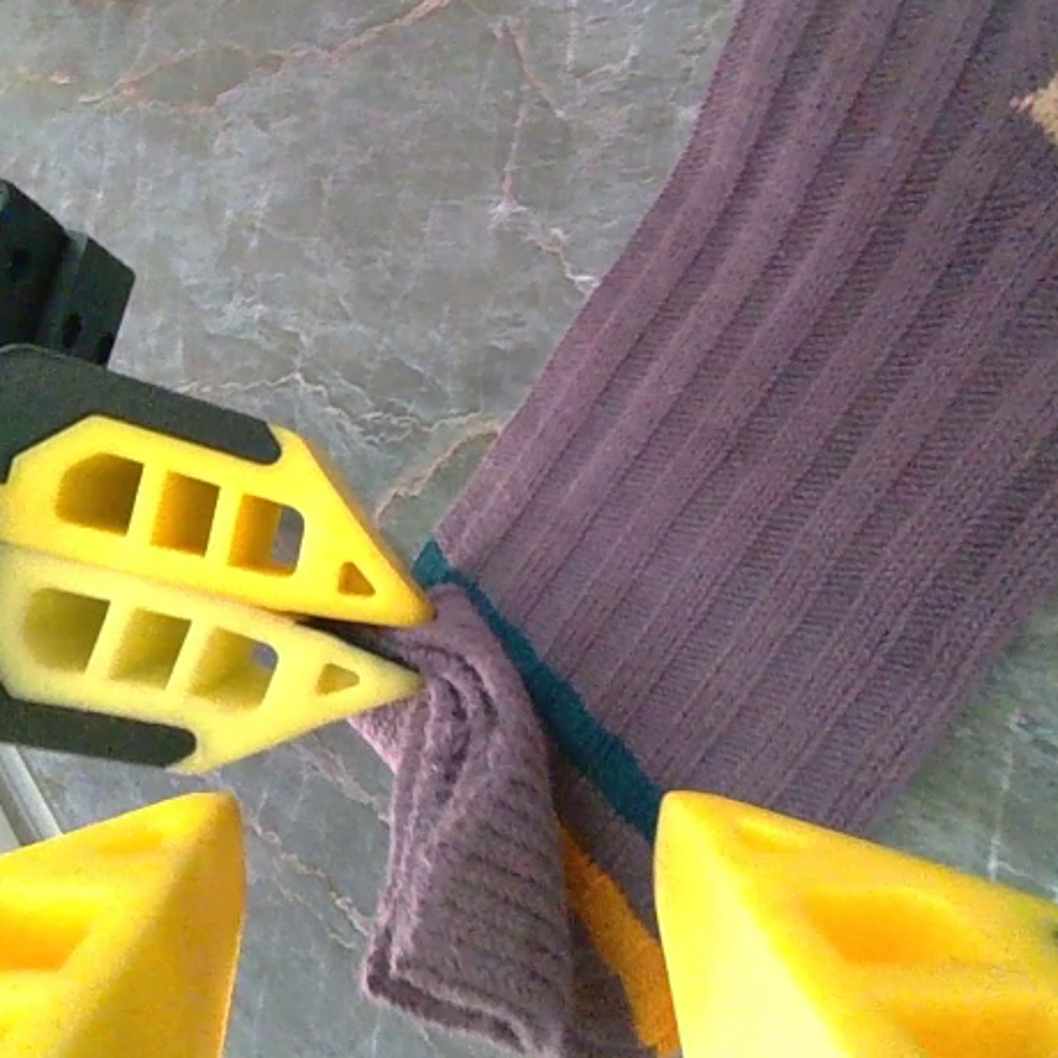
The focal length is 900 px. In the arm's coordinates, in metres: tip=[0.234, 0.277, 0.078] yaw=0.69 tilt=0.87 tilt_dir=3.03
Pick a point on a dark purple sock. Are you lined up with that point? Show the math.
Dark purple sock: at (854, 367)
Spot straight below the gripper: (703, 760)
Offset right in the picture ≈ 0.026 m
Offset up in the picture ≈ 0.059 m
Picture right, in the arm's axes = (cos(yaw), sin(yaw)) = (cos(0.69), sin(0.69)) = (0.771, 0.637)
Picture up, in the arm's axes = (-sin(yaw), cos(yaw)) = (-0.637, 0.771)
Move = offset right × picture right + offset up × picture up = 0.026 × (0.771, 0.637) + 0.059 × (-0.637, 0.771) = (-0.018, 0.062) m
Goal = tip + move = (0.234, 0.277) + (-0.018, 0.062) = (0.216, 0.339) m
Distance to move = √((-0.018)² + 0.062²) = 0.065 m
Lined up (within 0.02 m)? 0.065 ≥ 0.02, so no
